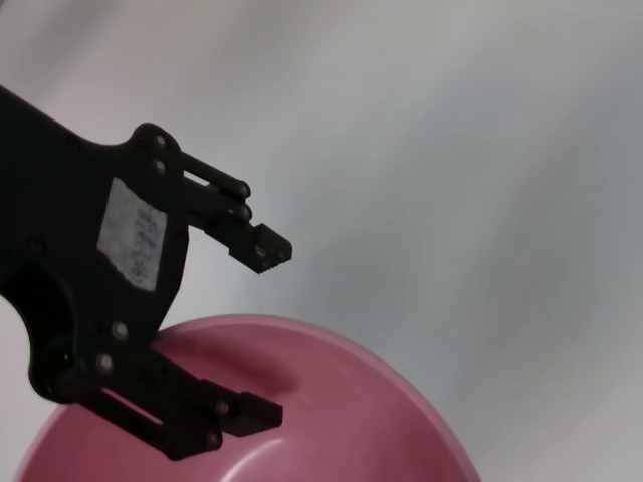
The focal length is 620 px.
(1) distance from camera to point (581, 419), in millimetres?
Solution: around 288 mm
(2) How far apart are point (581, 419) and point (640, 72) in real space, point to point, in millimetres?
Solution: around 168 mm
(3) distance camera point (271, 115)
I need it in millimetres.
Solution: around 359 mm
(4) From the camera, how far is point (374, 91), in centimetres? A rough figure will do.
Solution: around 34 cm
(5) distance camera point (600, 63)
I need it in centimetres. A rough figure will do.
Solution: around 31 cm
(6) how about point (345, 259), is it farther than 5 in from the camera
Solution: yes
